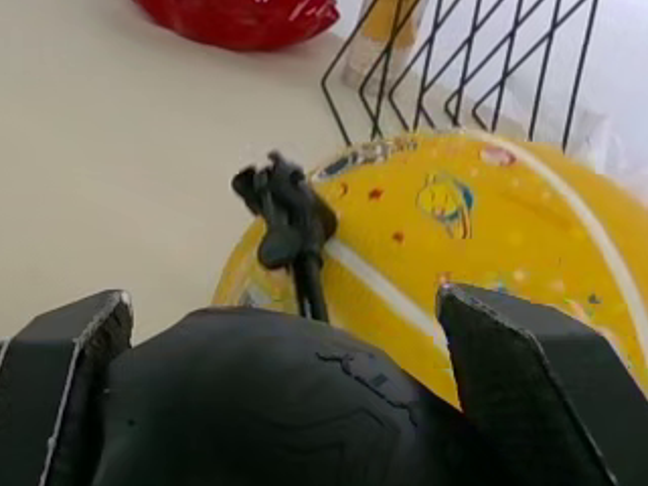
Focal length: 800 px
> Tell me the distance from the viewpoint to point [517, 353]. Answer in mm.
79
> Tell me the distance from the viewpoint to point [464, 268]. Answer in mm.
235
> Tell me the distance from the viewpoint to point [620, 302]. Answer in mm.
237
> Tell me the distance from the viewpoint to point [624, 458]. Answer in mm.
65
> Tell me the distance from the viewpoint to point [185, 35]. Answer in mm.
812
